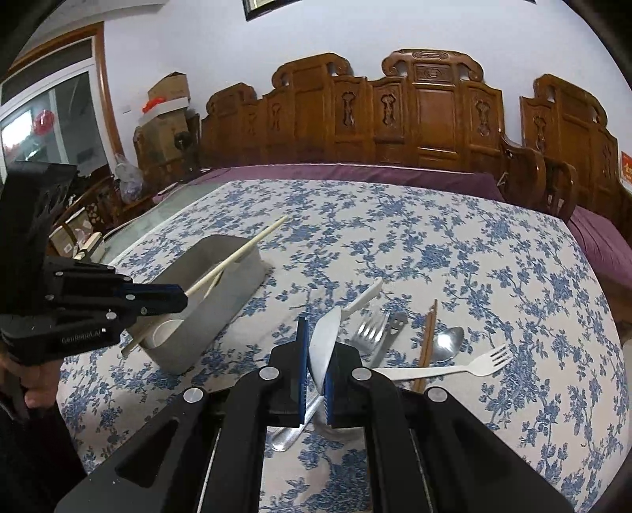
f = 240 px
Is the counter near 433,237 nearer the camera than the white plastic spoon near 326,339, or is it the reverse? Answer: the white plastic spoon
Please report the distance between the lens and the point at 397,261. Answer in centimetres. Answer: 33.7 centimetres
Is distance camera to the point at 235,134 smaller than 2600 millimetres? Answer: yes
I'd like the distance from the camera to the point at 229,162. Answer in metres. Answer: 1.633 metres
